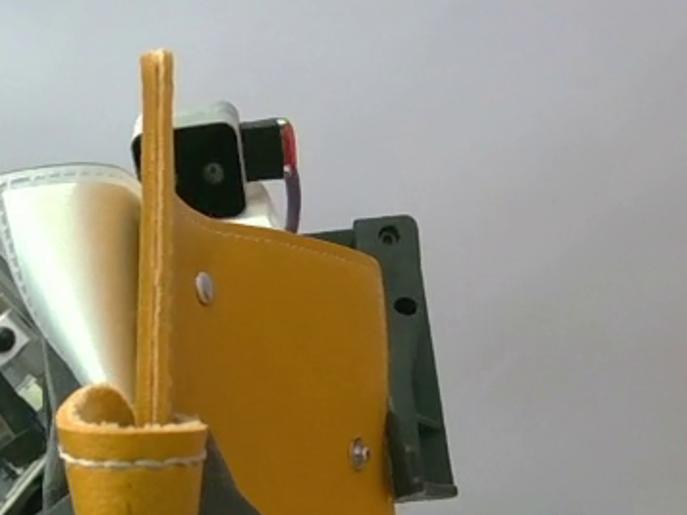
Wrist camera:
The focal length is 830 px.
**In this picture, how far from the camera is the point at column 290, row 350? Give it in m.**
Approx. 0.179 meters.

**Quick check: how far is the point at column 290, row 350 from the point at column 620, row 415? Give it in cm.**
Approx. 58.4 centimeters.

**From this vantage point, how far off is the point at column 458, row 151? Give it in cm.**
Approx. 65.3 centimeters.

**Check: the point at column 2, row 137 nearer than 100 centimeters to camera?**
Yes.

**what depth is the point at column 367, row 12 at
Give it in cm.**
Approx. 62.8 centimeters.

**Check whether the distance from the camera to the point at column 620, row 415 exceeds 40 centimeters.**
Yes.

